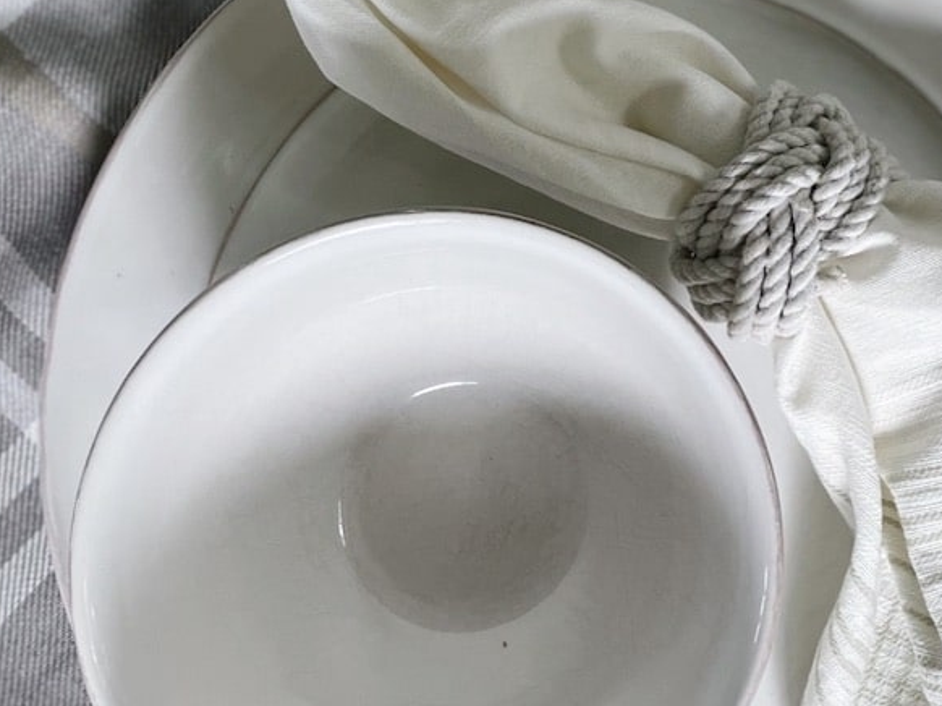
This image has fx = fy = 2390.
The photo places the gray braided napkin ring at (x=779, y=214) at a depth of fifty centimetres.
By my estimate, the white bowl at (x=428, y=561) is fifty-five centimetres from the camera.
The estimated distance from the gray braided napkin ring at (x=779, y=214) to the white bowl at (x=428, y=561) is twelve centimetres.
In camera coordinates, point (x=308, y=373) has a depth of fifty-two centimetres.
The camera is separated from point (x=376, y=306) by fifty-two centimetres.
